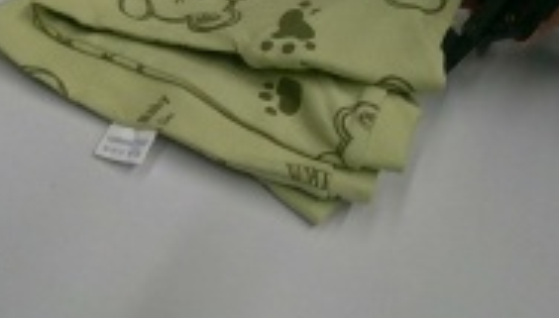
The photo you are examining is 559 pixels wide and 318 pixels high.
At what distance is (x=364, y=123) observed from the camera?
1.063 ft

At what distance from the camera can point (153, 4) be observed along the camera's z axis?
36.8 centimetres

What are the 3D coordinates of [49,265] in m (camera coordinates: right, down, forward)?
(-0.097, 0.045, 0.269)

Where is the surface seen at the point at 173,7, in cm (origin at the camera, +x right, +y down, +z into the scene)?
(-6.2, -8.9, 36.9)

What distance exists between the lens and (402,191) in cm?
34.4

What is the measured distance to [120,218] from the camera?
0.956 feet

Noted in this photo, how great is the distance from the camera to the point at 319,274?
0.300 metres

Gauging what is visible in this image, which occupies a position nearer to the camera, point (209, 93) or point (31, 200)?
point (31, 200)

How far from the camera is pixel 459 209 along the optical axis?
34.6cm

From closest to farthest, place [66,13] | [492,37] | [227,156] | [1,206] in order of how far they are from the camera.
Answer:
[1,206] < [227,156] < [66,13] < [492,37]

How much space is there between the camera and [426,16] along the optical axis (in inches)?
13.93

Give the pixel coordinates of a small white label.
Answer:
[123, 144]

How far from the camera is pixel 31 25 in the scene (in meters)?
0.340

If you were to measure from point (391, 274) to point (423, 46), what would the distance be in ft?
0.398

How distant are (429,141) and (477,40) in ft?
0.206

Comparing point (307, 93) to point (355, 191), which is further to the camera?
point (307, 93)

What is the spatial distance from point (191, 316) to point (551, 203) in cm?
21.2

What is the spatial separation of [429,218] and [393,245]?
0.028 meters
